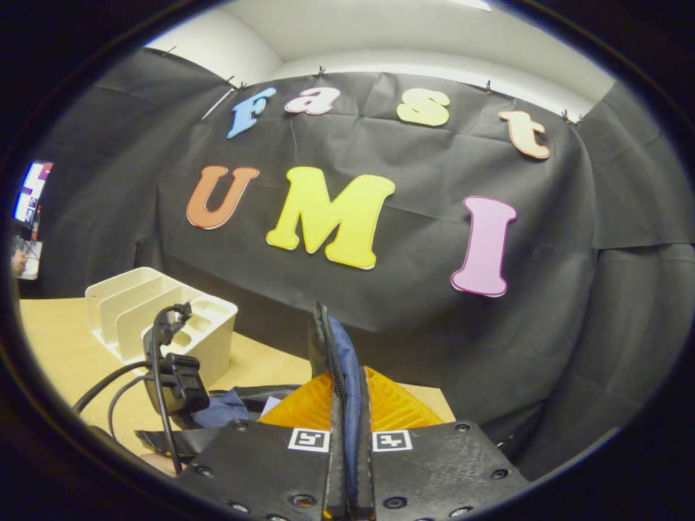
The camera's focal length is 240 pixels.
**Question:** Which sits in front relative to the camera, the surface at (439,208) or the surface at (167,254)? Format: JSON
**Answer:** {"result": "surface at (439,208)"}

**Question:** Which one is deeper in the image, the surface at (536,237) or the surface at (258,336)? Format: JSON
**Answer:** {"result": "surface at (258,336)"}

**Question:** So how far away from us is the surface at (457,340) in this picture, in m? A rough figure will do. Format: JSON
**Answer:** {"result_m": 0.60}

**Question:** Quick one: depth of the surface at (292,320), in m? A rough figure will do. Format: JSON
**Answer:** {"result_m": 0.70}

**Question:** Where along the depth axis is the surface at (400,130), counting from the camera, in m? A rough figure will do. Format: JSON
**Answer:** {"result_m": 0.70}

